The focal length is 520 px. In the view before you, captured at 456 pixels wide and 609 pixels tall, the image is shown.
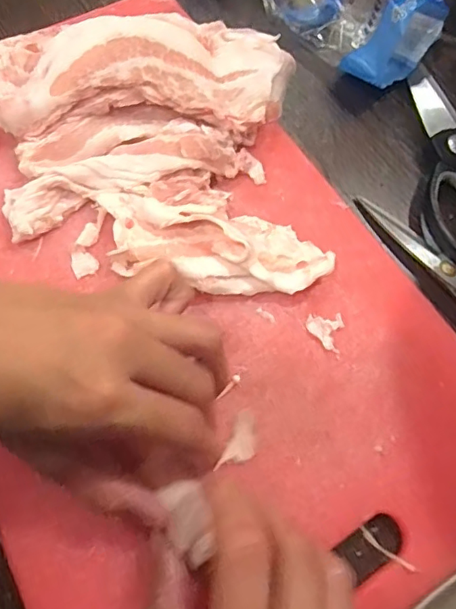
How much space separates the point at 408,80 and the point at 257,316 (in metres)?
0.236

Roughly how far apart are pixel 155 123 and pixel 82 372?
0.192m

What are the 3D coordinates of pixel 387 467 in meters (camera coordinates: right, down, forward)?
(0.082, 0.080, 0.314)

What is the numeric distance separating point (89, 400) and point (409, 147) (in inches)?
12.08

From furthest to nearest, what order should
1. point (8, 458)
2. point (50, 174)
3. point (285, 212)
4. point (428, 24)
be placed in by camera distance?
point (428, 24) → point (285, 212) → point (50, 174) → point (8, 458)

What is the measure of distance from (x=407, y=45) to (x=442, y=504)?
1.073 ft

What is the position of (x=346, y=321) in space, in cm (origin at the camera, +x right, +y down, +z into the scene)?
(6.9, 0.5, 33.4)

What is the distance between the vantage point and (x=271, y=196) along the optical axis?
1.168ft

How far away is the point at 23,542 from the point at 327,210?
0.261 meters

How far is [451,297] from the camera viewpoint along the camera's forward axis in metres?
0.353

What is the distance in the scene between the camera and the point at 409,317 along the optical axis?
1.116 ft

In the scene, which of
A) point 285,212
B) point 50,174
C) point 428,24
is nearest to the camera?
point 50,174

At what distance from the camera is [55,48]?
31.7 cm

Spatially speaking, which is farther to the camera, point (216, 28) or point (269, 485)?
point (216, 28)

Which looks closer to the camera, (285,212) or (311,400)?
(311,400)

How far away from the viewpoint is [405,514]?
0.308 m

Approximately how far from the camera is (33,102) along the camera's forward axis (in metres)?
0.314

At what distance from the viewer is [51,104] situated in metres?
0.316

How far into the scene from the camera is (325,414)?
31.7 cm

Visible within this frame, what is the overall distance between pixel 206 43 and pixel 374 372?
241 millimetres

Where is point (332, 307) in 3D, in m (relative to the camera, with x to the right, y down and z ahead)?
(0.062, -0.003, 0.335)

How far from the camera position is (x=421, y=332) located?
1.110 feet

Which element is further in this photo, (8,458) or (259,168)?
(259,168)
